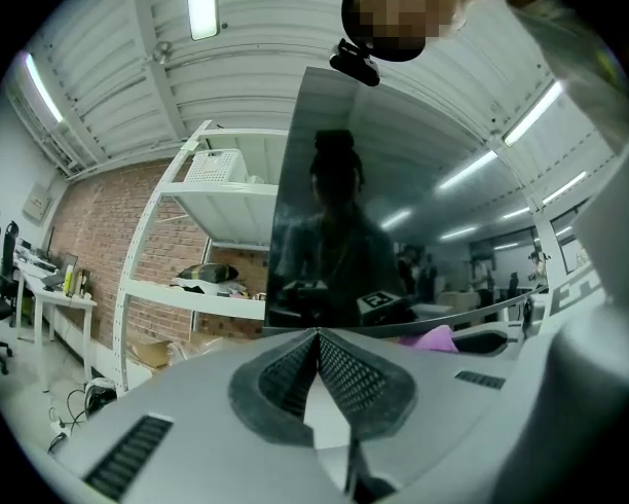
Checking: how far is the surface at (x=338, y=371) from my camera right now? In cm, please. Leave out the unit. 8.0
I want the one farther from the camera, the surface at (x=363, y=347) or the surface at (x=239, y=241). surface at (x=239, y=241)
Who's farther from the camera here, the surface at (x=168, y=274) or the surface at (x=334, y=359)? surface at (x=168, y=274)
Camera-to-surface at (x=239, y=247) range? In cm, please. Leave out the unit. 101.7
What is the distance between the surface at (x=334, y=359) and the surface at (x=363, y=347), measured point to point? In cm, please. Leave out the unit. 2.2
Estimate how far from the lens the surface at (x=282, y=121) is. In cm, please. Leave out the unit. 141.5
